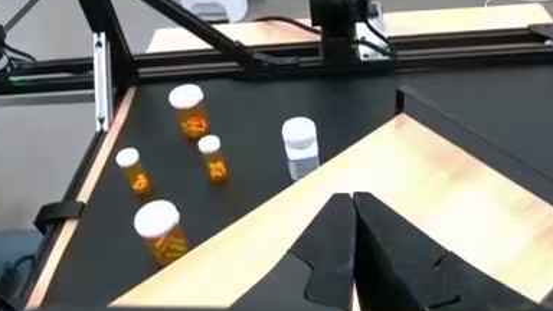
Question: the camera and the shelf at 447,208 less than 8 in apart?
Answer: no

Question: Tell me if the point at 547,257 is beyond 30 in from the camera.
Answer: no

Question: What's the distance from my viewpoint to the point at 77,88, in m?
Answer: 0.810 m

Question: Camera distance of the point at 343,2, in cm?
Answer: 47.4 cm

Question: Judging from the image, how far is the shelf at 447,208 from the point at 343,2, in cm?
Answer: 23.8 cm

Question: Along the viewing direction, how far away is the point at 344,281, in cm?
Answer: 6.5 cm

